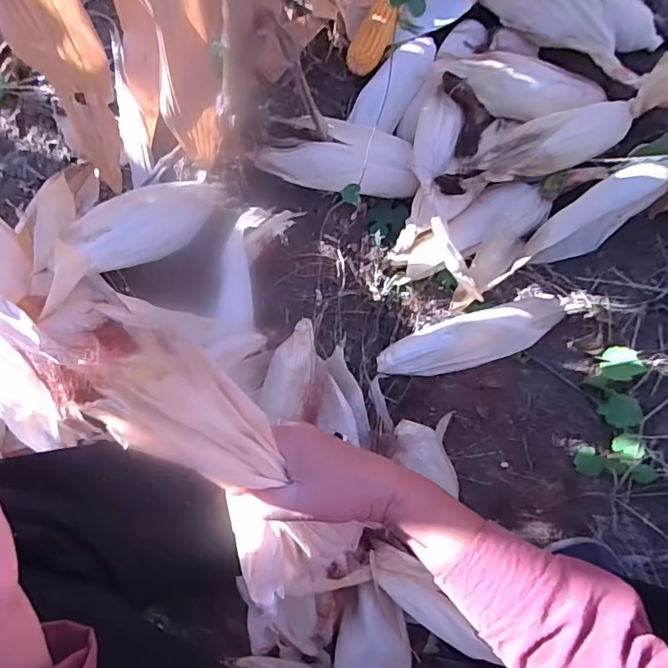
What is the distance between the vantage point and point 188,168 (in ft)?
2.22

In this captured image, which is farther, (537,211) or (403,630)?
(537,211)

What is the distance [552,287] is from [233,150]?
0.46 meters

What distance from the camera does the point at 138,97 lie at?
635 mm

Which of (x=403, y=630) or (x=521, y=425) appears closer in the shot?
(x=403, y=630)

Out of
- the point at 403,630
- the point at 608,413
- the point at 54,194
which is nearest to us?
the point at 54,194

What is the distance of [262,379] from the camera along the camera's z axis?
0.65 meters

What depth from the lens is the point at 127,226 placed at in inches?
24.18

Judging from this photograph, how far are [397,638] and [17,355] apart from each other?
54.4 cm

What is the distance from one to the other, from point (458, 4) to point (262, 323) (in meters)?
0.54

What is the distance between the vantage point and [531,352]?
697 mm

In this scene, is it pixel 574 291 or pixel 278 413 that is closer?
pixel 278 413

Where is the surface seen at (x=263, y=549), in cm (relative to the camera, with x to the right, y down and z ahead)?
(-5.1, 15.5, 34.6)

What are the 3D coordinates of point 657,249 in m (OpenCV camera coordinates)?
(0.402, -0.103, 0.693)

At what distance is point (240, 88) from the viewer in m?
0.58

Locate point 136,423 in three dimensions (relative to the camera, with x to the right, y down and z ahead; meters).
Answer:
(-0.109, 0.049, 0.262)

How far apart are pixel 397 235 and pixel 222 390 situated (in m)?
0.49

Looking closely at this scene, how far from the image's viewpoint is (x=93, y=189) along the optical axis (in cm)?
62.4

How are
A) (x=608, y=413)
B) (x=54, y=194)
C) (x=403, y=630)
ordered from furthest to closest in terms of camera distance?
(x=608, y=413) > (x=403, y=630) > (x=54, y=194)

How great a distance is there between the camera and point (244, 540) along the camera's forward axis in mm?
347

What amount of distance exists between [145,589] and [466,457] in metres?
0.45

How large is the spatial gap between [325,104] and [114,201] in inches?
13.67

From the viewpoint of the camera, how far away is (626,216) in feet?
2.36
